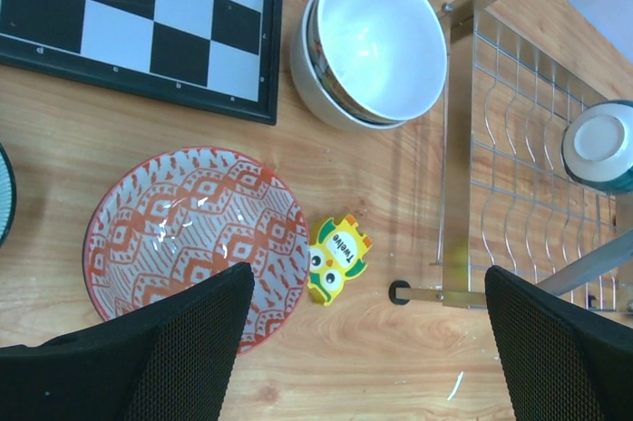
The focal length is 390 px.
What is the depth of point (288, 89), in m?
0.325
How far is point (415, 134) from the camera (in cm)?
40.8
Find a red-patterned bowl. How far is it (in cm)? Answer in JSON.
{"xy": [199, 213], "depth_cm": 25.0}
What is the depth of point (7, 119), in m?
0.219
